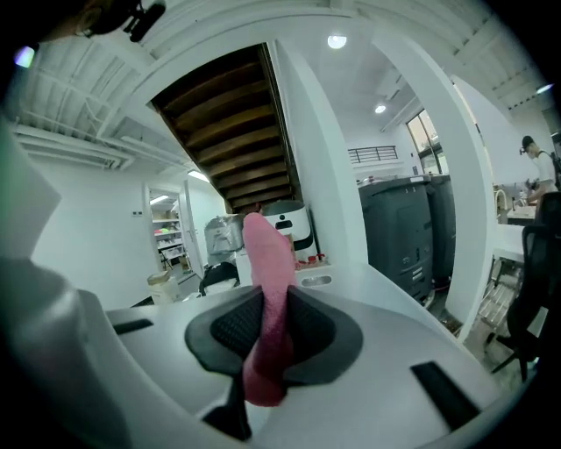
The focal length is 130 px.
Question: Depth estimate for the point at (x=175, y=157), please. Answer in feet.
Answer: 6.0

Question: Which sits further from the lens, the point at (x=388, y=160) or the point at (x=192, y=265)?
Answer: point at (x=388, y=160)

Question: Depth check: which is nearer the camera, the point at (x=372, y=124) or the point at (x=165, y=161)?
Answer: point at (x=165, y=161)

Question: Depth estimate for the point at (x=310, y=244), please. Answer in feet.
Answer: 4.2

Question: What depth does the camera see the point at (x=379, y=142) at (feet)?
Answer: 15.3

